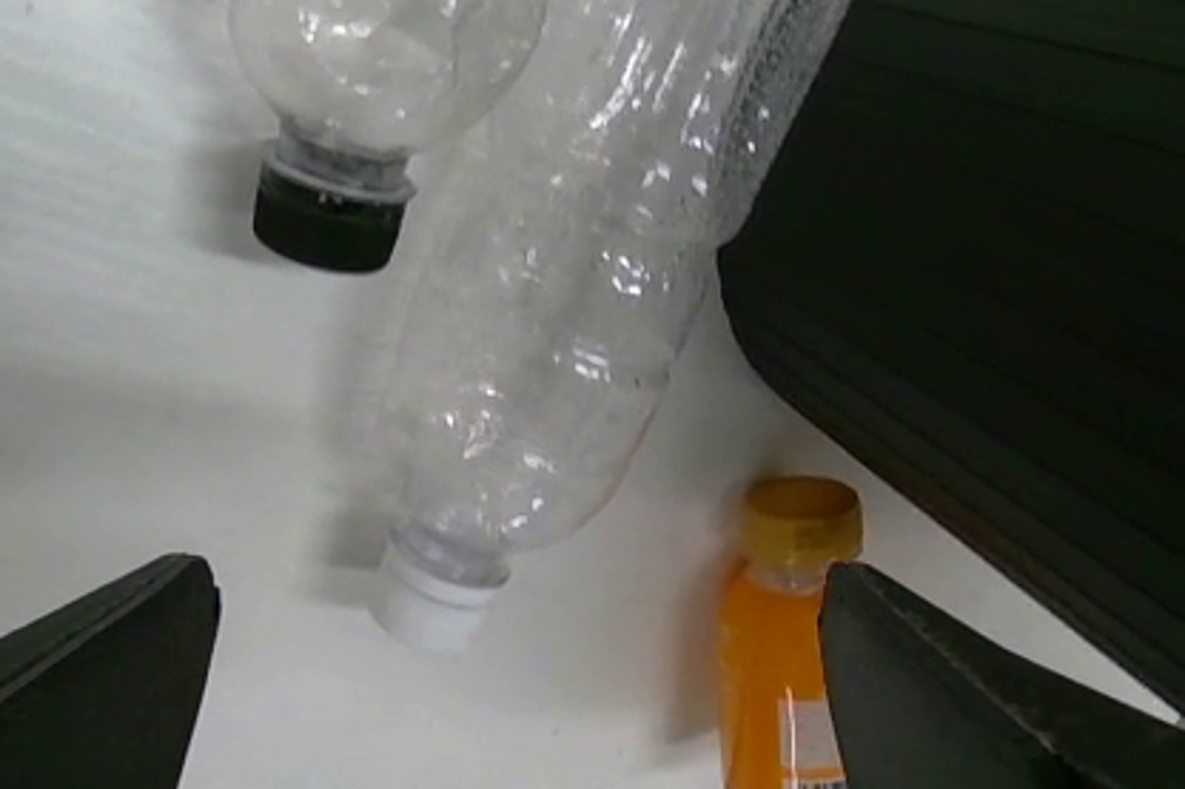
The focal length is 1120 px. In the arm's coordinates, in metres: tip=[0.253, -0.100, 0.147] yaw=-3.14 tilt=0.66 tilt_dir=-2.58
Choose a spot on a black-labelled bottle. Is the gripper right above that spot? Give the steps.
Black-labelled bottle: pixel (388, 21)
Spot straight below the gripper: (191, 260)
Gap right in the picture: about 0.028 m
Gap up in the picture: about 0.056 m
Picture right, in the arm's axes = (cos(yaw), sin(yaw)) = (cos(-3.14), sin(-3.14)) = (-1.000, -0.002)
Picture up, in the arm's axes = (-sin(yaw), cos(yaw)) = (0.002, -1.000)
Move = gap right * picture right + gap up * picture up = 0.028 * (-1.000, -0.002) + 0.056 * (0.002, -1.000) = (-0.028, -0.056) m
Goal = tip + move = (0.253, -0.100) + (-0.028, -0.056) = (0.225, -0.156) m
Length of the move = sqrt((-0.028)^2 + (-0.056)^2) = 0.063 m
Lined up (within 0.02 m)? 0.063 >= 0.02, so no
